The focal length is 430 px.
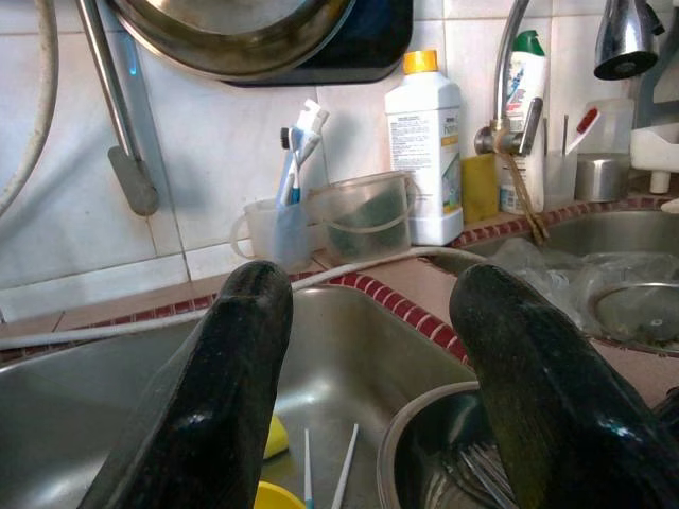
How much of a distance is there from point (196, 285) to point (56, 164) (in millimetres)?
187

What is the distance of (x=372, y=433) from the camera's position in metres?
0.43

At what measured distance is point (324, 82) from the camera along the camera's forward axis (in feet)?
1.70

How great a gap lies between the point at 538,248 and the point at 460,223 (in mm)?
139

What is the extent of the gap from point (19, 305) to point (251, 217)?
0.26 m

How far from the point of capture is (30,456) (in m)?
0.38

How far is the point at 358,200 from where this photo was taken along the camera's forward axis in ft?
1.50

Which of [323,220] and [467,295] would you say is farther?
[323,220]

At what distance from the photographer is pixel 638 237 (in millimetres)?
629

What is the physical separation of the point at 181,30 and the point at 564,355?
0.45 meters

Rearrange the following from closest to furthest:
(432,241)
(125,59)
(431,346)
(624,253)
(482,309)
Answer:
(482,309) → (431,346) → (125,59) → (432,241) → (624,253)

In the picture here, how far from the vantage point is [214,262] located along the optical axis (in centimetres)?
51.5

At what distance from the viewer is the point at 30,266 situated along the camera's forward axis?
439 millimetres

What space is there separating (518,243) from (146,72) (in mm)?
488

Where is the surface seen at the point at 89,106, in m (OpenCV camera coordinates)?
(-0.255, -0.149, 0.427)

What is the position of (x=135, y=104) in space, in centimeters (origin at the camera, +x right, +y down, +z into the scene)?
(-21.7, -15.7, 44.4)

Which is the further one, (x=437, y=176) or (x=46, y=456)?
(x=437, y=176)

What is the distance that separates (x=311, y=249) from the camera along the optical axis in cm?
50.7

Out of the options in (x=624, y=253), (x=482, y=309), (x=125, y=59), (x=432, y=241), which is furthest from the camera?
(x=624, y=253)

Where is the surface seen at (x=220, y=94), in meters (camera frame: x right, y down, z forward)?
(-0.137, -0.180, 0.478)

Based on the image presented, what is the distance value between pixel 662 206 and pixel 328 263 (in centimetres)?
47.6

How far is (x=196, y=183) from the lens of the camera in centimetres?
48.9

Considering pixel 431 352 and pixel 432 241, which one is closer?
pixel 431 352
